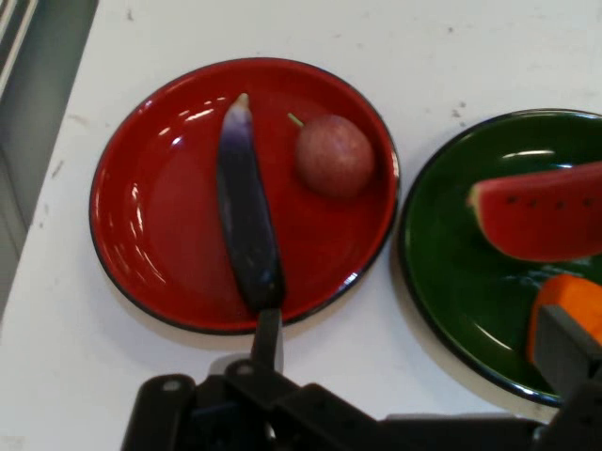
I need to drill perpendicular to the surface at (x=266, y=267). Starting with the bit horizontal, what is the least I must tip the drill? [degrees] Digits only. 67
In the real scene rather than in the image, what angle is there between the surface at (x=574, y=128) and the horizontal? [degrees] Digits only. 55
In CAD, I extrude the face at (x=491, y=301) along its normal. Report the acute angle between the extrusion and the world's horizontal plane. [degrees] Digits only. 87
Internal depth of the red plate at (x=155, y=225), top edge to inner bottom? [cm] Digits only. 3.5
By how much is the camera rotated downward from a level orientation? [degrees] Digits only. 62
